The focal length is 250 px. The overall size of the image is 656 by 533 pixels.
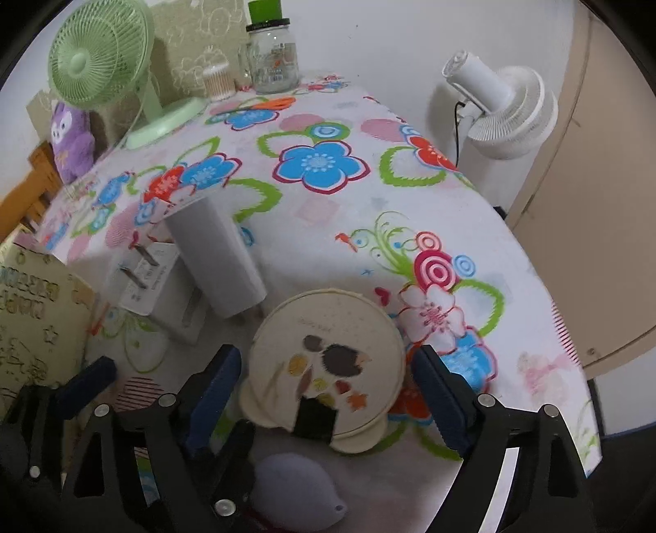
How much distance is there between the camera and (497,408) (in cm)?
6.2

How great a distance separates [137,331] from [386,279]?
0.536 feet

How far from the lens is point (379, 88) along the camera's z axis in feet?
1.570

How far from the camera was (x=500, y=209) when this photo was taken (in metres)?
1.005

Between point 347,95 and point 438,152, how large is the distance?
0.624ft

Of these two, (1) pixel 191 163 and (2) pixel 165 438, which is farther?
(1) pixel 191 163

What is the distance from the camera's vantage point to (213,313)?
0.136m

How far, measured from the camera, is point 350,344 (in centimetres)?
11.4

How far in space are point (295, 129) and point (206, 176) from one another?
0.111m

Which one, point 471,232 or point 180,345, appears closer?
point 180,345

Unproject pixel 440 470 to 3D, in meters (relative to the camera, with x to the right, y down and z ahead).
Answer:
(0.055, 0.090, 0.086)

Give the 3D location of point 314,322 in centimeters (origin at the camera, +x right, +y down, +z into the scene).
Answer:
(-0.5, 2.0, 12.0)

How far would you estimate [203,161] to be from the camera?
228 mm

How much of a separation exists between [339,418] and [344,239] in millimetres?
104

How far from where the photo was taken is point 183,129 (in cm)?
29.8

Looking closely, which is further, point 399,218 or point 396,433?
point 399,218

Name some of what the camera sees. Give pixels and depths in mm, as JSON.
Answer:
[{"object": "round hedgehog-print compact", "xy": [326, 369], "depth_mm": 108}, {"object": "floral tablecloth", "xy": [328, 213], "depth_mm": 169}]

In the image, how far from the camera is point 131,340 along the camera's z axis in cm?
12.8
